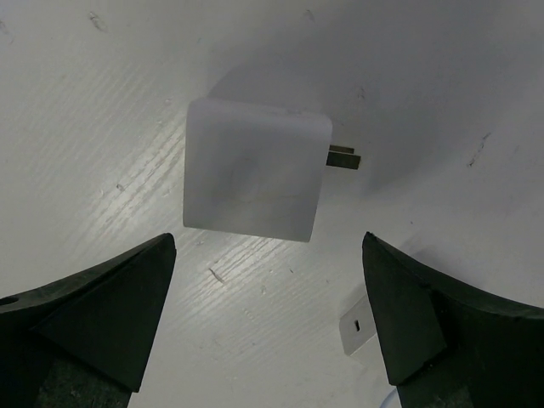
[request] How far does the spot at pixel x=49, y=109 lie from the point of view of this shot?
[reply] 6.0 inches
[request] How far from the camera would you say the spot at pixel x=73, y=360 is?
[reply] 3.1 inches
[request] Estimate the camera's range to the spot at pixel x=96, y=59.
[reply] 5.7 inches
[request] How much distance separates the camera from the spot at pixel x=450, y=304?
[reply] 2.9 inches
